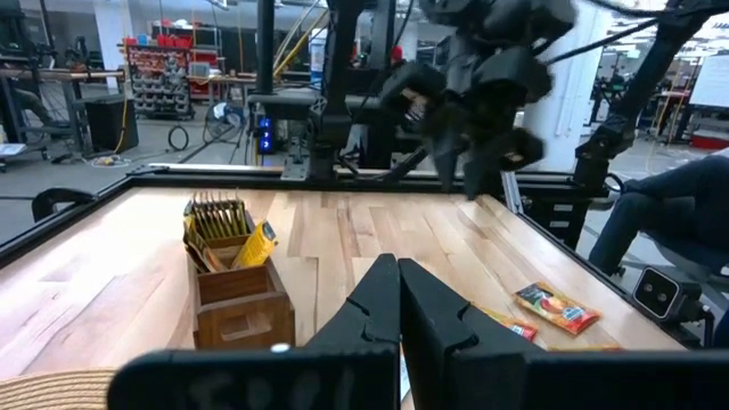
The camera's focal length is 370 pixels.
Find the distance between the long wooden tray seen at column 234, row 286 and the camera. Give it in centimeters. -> approx. 37.4 centimetres
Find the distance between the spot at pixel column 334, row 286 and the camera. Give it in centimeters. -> approx. 50.0 centimetres
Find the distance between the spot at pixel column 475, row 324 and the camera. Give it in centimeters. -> approx. 6.7 centimetres
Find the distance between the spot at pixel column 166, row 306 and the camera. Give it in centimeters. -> approx. 42.6 centimetres
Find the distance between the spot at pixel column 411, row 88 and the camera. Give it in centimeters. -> approx. 36.9 centimetres
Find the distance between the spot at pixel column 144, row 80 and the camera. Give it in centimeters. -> approx. 422.4 centimetres
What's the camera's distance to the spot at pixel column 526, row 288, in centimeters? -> approx. 50.5 centimetres
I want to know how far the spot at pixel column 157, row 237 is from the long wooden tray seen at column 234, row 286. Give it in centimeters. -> approx. 28.2 centimetres
